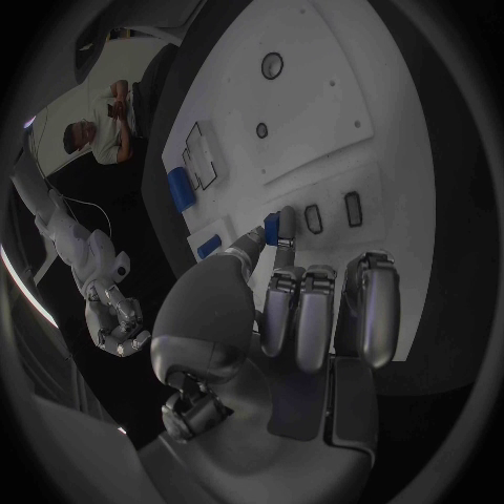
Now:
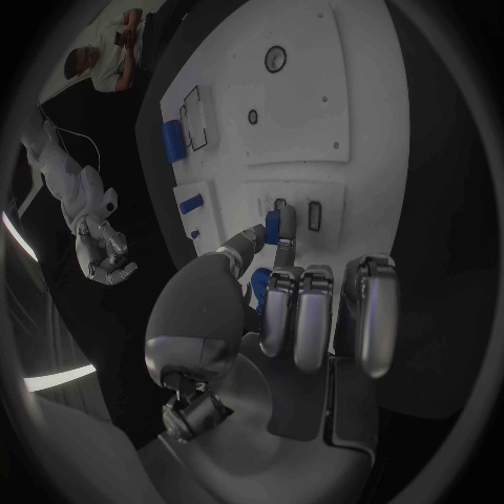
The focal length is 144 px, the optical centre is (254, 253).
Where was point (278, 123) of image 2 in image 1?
[291, 125]
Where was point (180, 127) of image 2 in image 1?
[185, 173]
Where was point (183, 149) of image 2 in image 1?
[191, 194]
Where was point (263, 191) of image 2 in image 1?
[288, 205]
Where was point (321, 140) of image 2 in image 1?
[341, 124]
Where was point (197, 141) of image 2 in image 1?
[206, 179]
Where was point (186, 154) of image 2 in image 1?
[195, 198]
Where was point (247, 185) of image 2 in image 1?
[269, 205]
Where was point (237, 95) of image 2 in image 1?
[240, 114]
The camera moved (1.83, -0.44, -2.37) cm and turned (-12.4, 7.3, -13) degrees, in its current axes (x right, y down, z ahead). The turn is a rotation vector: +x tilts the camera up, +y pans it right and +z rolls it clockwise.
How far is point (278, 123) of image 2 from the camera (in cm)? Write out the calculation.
Same point in image 1: (291, 125)
Lens distortion: too large to triangulate
Depth by eye ≈ 10.8 cm
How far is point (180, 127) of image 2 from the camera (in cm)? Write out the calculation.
Same point in image 1: (185, 173)
Lens distortion: too large to triangulate
Depth by eye ≈ 19.6 cm
